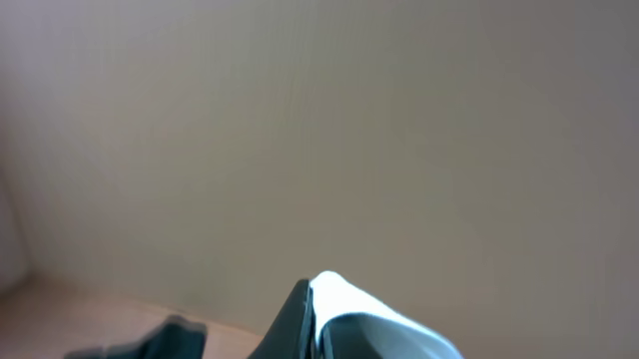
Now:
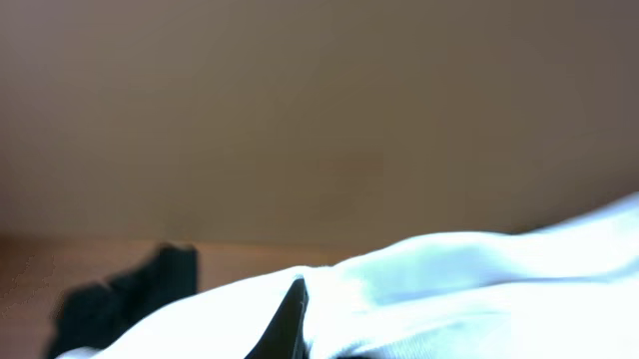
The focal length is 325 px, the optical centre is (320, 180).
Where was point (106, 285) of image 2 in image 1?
[105, 357]
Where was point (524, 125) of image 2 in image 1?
[599, 279]
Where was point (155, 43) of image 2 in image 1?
[198, 137]
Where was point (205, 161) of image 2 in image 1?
[229, 248]
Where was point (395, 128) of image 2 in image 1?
[436, 254]
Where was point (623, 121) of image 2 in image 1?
out of view
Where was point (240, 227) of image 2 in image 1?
[254, 316]
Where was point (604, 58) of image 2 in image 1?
out of view
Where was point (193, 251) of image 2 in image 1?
[202, 333]
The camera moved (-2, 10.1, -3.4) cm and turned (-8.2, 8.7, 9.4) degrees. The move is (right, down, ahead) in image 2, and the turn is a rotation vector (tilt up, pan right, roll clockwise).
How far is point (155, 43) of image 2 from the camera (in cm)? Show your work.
In image 1: (198, 137)
Lens distortion: small
Without the rotation = (198, 137) rotated by (8.2, -8.7, -9.4) degrees = (123, 111)
Disparity in y = 111 - 43 = 68 px
Pixels from centre = 111 - 180 = -69 px
Depth = (focal length * move down - pixels from centre * move ahead) / disparity = (325 * 10.1 - (-69) * (-3.4)) / 68 = (3282.5 - 234.6) / 68 = 3047.9 / 68 = 44.8 cm
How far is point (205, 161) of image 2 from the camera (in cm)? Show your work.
In image 1: (229, 248)
Lens distortion: small
Without the rotation = (229, 248) rotated by (8.2, -8.7, -9.4) degrees = (185, 221)
Disparity in y = 221 - 161 = 60 px
Pixels from centre = 221 - 180 = 41 px
Depth = (focal length * move down - pixels from centre * move ahead) / disparity = (325 * 10.1 - 41 * (-3.4)) / 60 = (3282.5 - (-139.4)) / 60 = 3421.9 / 60 = 57.0 cm
